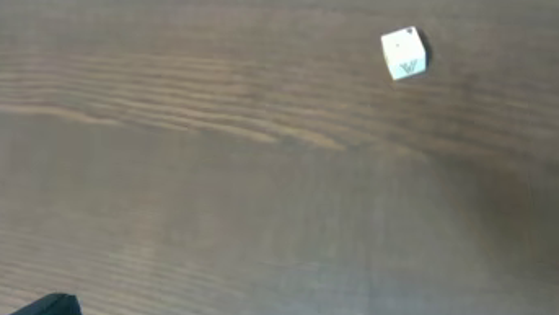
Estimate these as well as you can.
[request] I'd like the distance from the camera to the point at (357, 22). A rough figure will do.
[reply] 497mm
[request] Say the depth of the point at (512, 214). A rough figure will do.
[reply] 396mm
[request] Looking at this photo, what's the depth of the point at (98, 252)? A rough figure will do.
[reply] 473mm
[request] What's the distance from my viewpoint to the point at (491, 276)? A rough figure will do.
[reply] 384mm
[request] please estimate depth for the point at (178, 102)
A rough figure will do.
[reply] 513mm
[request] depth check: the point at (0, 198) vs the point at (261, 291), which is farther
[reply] the point at (0, 198)
